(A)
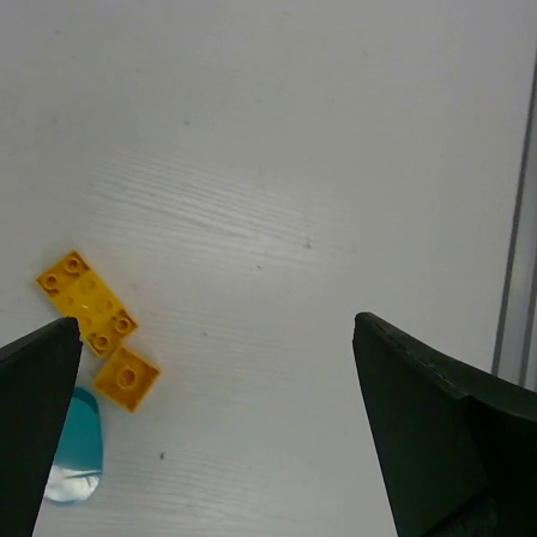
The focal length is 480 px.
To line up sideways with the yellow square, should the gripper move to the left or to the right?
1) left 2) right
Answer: 1
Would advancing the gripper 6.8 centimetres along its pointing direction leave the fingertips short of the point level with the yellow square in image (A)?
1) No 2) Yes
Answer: 1
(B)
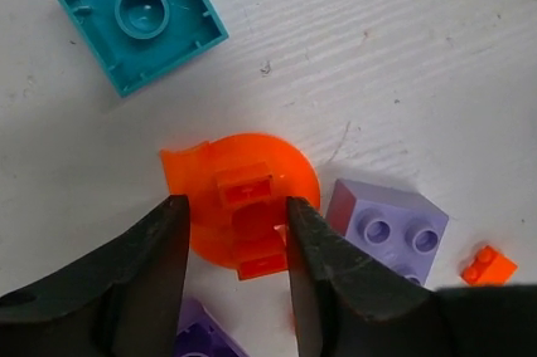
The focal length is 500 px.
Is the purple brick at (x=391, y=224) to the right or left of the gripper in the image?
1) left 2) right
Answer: 2
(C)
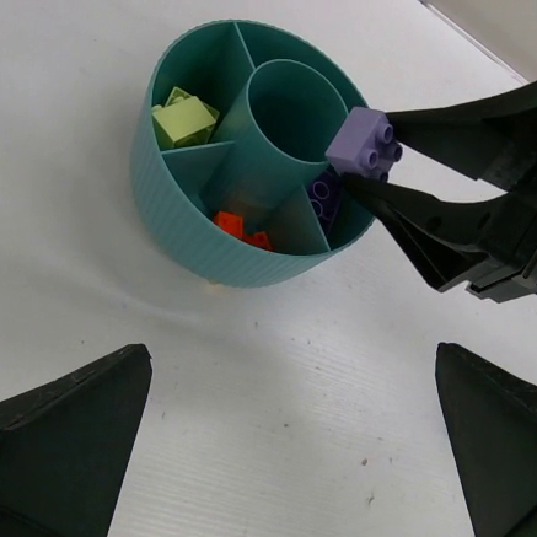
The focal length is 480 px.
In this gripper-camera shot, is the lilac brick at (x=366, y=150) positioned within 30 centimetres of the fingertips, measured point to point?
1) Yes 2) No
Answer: 1
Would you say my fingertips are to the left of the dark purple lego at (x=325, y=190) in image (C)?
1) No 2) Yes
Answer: 2
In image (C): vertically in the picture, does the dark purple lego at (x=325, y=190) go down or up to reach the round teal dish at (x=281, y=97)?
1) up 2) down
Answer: 1
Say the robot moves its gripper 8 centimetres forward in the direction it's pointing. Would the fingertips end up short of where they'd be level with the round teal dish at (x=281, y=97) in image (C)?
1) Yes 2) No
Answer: 1
